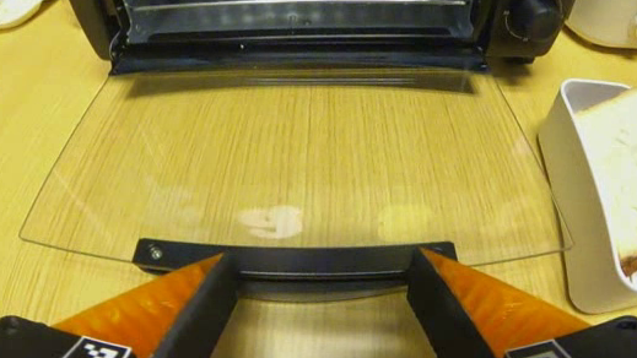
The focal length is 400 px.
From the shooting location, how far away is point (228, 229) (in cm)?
21.0

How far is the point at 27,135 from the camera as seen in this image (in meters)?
0.254

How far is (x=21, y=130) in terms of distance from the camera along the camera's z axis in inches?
10.13

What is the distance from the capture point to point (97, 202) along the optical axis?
222 millimetres

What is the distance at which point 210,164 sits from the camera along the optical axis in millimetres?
236

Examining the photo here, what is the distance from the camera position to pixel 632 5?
0.227 meters

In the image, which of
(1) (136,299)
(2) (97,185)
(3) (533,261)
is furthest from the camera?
(2) (97,185)

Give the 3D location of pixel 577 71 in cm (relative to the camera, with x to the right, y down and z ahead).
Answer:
(22.0, -9.2, 26.7)

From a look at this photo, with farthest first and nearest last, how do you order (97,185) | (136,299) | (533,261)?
(97,185) > (533,261) > (136,299)

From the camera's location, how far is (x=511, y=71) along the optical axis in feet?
0.886

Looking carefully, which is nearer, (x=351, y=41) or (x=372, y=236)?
(x=372, y=236)

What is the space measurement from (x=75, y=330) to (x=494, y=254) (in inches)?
7.48

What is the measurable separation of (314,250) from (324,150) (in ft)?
0.271

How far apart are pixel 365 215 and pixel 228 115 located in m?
0.121

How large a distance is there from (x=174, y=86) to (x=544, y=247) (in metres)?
0.279

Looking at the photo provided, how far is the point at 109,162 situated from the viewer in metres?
0.240

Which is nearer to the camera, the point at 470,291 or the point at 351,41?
the point at 470,291

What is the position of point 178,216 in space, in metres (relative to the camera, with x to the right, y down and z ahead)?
(-0.080, 0.027, 0.216)

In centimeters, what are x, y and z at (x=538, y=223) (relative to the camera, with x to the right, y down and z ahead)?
(12.3, 3.5, 19.7)

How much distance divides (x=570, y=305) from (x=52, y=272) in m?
0.290

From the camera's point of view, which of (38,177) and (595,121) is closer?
(595,121)

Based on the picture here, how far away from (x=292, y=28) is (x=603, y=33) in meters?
0.281

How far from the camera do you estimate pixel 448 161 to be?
0.227m
